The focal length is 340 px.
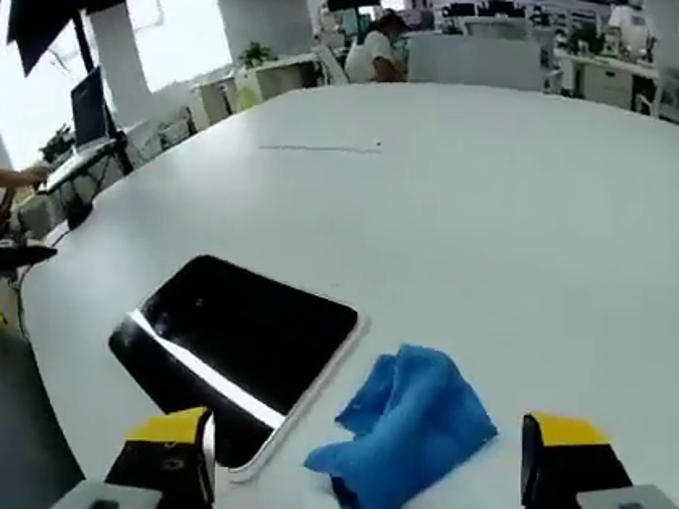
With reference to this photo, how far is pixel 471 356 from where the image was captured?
21.9 centimetres

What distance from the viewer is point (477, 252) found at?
0.31 metres

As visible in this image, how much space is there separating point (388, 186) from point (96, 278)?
17.47 inches

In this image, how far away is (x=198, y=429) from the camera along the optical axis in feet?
0.29

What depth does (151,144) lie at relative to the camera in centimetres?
386.5

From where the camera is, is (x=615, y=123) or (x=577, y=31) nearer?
(x=615, y=123)

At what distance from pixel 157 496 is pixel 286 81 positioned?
4.38 metres

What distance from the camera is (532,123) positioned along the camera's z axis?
60.1 centimetres

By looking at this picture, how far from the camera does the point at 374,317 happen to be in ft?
0.88

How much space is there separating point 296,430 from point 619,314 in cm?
27.3

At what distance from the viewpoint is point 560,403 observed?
0.17 meters

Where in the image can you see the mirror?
(238,346)

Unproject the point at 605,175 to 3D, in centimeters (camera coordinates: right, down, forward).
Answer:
(40.7, -12.7, 39.5)

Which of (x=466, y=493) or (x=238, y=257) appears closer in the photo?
(x=466, y=493)

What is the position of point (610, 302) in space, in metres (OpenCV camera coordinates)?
(0.234, 0.040, 0.223)

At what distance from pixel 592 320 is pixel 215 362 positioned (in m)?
0.31

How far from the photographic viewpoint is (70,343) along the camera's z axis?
0.991 ft

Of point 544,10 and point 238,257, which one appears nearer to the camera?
point 238,257
